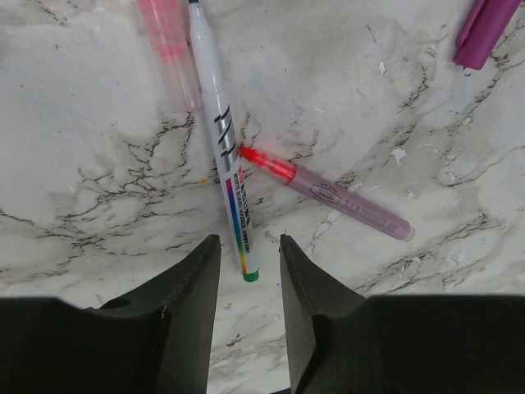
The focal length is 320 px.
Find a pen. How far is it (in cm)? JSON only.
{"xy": [298, 178], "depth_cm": 14.4}
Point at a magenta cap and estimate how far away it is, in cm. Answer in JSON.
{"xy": [489, 16], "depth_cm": 12.4}
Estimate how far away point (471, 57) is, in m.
0.131
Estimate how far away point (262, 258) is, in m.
0.179
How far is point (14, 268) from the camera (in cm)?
15.7
